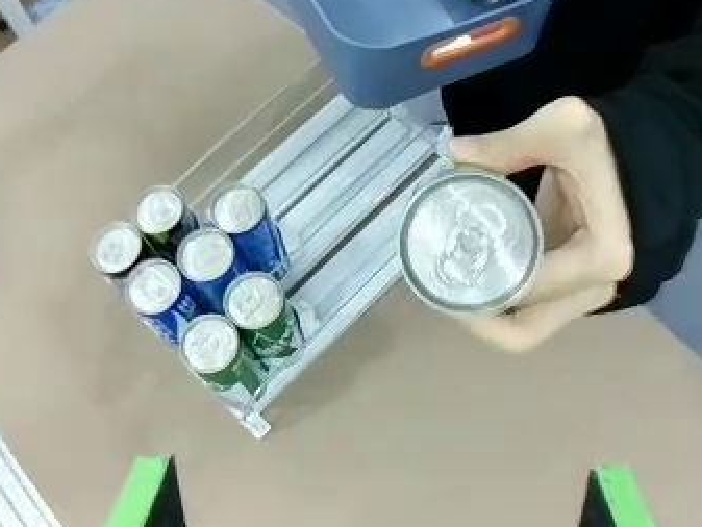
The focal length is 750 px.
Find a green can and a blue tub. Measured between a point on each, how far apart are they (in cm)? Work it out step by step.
Green can: at (257, 305), depth ≈ 63.3 cm
Blue tub: at (386, 17), depth ≈ 62.9 cm
Difference across the image ≈ 27.3 cm
Depth difference = 63.3 - 62.9 = 0.4 cm
Straight-line distance = sqrt(difference across the image^2 + depth difference^2) = sqrt(27.3^2 + 0.4^2) = 27.3 cm
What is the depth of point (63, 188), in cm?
86.4
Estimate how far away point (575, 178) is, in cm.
36.8
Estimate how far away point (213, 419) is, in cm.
74.0
